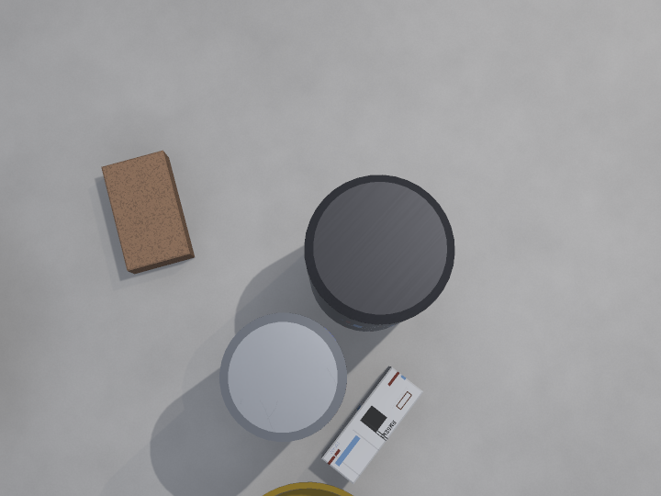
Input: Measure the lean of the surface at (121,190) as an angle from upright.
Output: 90 deg
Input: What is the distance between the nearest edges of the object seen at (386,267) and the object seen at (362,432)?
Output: 0.021 metres
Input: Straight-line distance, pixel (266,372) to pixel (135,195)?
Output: 0.170 metres
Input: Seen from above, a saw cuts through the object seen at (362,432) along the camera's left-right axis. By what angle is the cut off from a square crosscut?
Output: 36 deg
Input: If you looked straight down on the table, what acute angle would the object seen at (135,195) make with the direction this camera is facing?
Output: 17 deg
